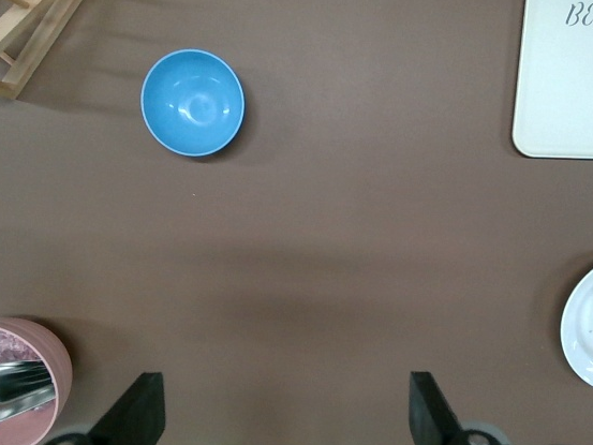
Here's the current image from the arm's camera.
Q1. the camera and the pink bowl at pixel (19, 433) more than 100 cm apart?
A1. no

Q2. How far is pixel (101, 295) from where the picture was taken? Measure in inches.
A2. 25.6 in

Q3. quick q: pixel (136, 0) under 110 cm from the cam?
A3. yes

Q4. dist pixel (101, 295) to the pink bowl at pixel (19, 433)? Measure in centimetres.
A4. 22.7 cm

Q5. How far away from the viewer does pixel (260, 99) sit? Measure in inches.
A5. 23.2 in

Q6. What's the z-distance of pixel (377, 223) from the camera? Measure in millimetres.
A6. 608 mm

